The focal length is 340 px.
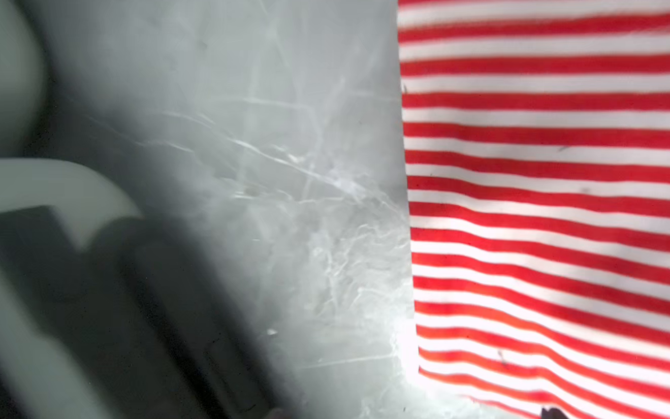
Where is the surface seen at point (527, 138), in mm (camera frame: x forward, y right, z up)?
(112, 69, 24)

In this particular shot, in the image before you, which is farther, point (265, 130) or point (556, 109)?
point (265, 130)

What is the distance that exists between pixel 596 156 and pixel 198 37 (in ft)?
0.623

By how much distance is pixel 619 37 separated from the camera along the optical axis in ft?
0.302

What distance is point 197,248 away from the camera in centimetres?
23.1

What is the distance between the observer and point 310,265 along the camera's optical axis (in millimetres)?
183

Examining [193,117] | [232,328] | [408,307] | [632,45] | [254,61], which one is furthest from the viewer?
[232,328]

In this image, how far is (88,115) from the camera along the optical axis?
0.263m

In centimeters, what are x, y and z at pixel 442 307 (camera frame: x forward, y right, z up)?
(14.4, 4.8, -4.1)

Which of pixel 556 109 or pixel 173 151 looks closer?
pixel 556 109

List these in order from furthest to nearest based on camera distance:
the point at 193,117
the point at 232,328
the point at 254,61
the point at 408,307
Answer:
the point at 232,328 → the point at 193,117 → the point at 254,61 → the point at 408,307

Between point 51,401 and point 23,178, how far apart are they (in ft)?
0.311

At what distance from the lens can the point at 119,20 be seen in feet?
0.743

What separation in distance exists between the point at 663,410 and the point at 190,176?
24.8 cm

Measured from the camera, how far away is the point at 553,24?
102 millimetres

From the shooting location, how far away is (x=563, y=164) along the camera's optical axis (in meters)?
0.107

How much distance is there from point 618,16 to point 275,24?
5.34 inches

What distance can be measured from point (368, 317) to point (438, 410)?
0.180 ft

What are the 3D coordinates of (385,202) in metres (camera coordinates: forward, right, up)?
(0.152, 0.024, 0.003)

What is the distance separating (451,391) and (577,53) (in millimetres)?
140

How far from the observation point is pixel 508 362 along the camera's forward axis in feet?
0.428

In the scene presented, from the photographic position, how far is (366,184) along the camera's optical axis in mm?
155

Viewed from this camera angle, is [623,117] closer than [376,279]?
Yes
